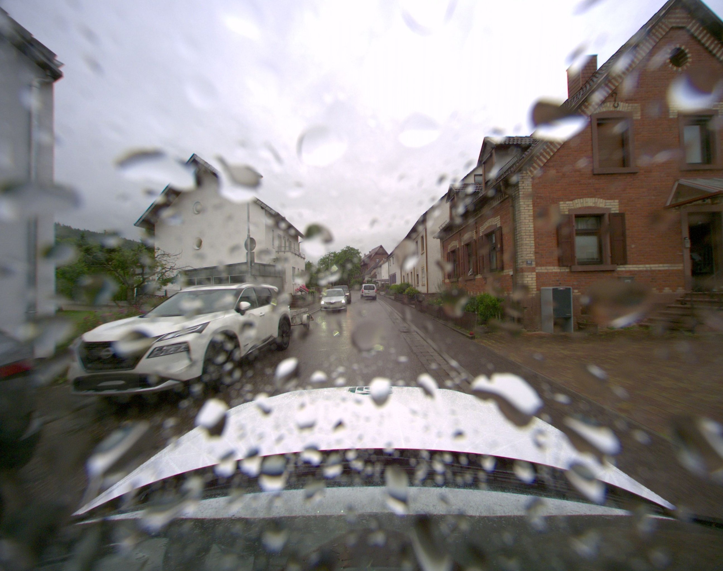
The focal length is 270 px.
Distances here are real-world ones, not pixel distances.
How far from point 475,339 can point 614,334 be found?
384cm

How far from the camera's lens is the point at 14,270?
4534 millimetres

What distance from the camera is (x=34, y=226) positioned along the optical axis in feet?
15.4

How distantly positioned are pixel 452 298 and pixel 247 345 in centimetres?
935

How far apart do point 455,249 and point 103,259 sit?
15404 mm

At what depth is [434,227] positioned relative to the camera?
823 inches

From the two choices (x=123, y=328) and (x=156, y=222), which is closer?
(x=123, y=328)

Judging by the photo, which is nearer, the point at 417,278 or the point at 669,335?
the point at 669,335

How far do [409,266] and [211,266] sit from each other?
64.1 ft

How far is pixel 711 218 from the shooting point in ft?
27.3

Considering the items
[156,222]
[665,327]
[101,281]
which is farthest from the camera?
[156,222]

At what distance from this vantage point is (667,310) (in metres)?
8.00

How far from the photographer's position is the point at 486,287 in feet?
35.4

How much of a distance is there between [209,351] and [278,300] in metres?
3.12

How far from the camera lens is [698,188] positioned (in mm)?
7380

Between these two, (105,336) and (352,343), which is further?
(352,343)

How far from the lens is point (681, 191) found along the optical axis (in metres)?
8.13

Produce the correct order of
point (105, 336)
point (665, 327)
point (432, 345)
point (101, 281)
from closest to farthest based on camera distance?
point (105, 336)
point (432, 345)
point (665, 327)
point (101, 281)

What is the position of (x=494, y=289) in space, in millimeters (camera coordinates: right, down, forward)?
(4776, 207, 10086)

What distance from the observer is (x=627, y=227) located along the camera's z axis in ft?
26.8

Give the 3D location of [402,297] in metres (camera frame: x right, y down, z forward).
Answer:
(3.00, 1.15, 22.58)

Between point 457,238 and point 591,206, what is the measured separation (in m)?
6.33

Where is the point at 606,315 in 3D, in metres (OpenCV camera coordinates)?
(7.14, 0.93, 8.04)
